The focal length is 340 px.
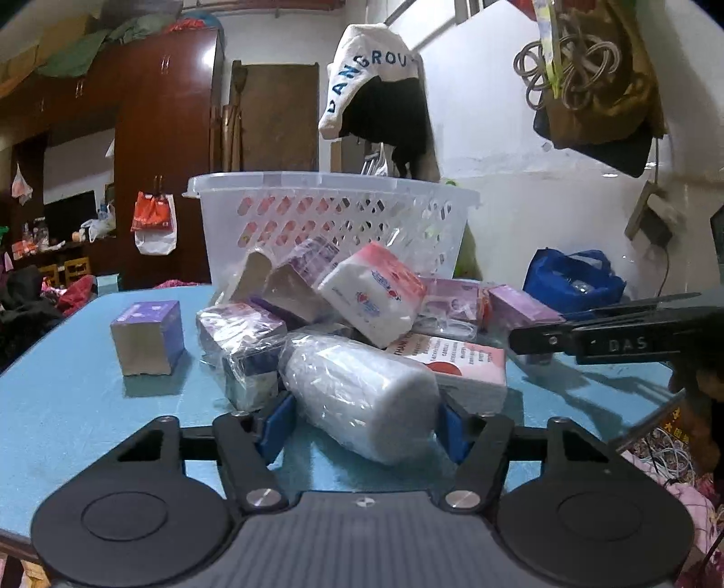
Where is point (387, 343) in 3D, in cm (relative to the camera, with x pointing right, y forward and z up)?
(1.5, 19.6, -1.3)

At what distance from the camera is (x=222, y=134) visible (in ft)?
7.405

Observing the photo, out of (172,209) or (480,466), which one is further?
(172,209)

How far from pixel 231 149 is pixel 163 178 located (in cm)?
64.6

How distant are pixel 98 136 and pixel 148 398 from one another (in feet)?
10.717

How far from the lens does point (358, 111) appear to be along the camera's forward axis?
1.189 m

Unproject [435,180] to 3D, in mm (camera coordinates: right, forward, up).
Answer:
(316, 1342, 603)

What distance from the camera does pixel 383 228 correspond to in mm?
296

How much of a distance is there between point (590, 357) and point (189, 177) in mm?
2534

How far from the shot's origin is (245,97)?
2.336 meters

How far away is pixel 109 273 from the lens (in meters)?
2.029

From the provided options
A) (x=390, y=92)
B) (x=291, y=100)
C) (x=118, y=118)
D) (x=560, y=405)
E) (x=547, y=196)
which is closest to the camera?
(x=560, y=405)

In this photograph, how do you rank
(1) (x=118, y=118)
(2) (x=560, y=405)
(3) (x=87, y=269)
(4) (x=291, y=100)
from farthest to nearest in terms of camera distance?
1. (4) (x=291, y=100)
2. (3) (x=87, y=269)
3. (1) (x=118, y=118)
4. (2) (x=560, y=405)

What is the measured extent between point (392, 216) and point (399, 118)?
1.249m

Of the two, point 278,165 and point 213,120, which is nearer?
point 213,120

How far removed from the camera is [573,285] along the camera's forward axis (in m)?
0.691

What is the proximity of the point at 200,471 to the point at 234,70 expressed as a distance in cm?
323.7

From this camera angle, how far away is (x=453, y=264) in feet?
1.135

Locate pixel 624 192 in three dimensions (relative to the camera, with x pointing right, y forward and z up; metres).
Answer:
(0.578, 0.536, 0.282)

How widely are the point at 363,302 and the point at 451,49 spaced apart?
1.413 m

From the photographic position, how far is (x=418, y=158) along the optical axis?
140.2 centimetres

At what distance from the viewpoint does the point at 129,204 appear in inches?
76.06

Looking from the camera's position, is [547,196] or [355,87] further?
[355,87]
